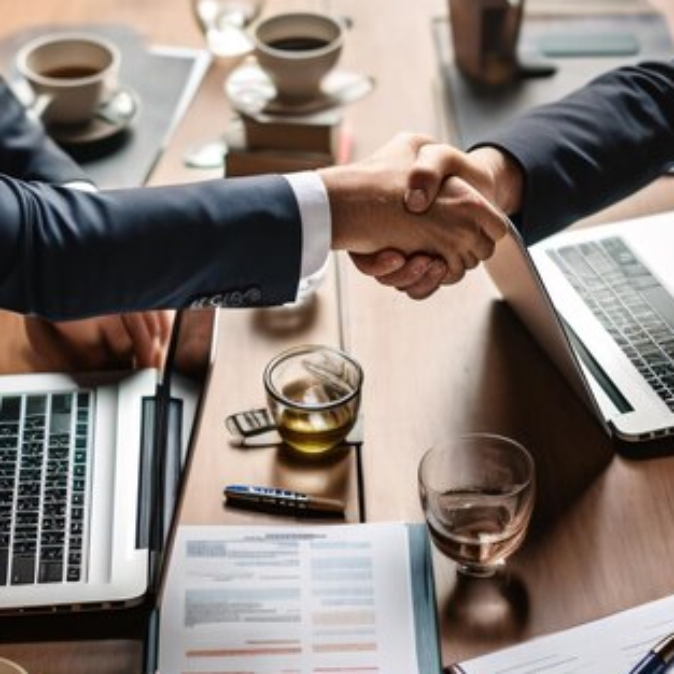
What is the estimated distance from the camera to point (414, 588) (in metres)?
1.46

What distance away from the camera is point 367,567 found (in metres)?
1.48

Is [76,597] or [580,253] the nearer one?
[76,597]

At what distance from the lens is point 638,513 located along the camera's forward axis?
60.6 inches

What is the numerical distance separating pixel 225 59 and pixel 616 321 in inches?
30.1

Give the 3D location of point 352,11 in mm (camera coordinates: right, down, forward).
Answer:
(21, -461, 2407)

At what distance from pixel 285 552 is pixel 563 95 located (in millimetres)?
871

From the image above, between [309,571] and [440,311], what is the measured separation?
0.43m

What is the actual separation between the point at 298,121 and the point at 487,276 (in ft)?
1.03

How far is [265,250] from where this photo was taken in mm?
1704

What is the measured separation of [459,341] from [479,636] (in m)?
0.43

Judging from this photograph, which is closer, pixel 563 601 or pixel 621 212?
pixel 563 601

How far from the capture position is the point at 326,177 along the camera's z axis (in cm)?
177

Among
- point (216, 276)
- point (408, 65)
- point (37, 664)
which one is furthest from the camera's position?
point (408, 65)

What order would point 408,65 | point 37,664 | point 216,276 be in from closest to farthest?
point 37,664
point 216,276
point 408,65

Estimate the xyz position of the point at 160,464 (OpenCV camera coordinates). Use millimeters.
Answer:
(-146, 105, 1422)

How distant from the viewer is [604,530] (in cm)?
152

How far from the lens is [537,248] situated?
1876 millimetres

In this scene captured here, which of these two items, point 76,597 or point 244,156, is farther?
point 244,156

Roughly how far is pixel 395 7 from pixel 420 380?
871mm

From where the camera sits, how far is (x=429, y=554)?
1496 mm

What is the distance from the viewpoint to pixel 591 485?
1573 mm

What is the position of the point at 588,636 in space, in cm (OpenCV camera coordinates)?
(21, 25, 141)
